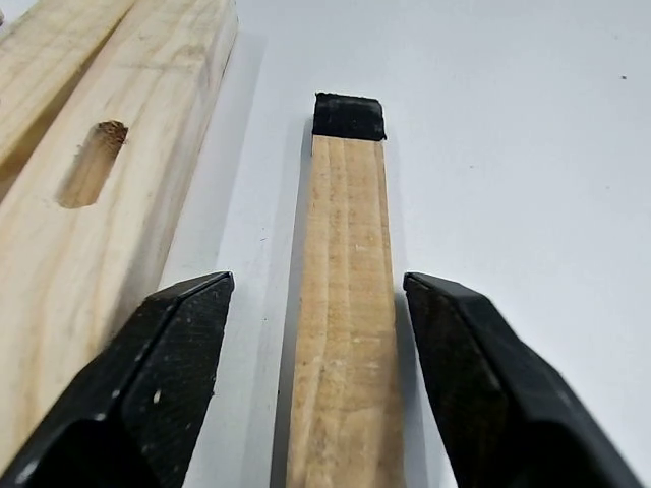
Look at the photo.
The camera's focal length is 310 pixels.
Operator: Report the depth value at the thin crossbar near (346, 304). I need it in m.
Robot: I'd say 0.091 m.
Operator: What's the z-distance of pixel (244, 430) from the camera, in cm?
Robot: 8.9 cm from the camera.
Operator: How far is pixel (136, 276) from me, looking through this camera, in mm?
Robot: Pixel (136, 276) sits about 86 mm away.
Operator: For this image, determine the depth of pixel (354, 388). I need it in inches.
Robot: I'd say 3.2 in.
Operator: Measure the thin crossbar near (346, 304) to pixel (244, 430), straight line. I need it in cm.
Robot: 4.6 cm or so.
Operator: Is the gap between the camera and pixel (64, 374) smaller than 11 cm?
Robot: Yes
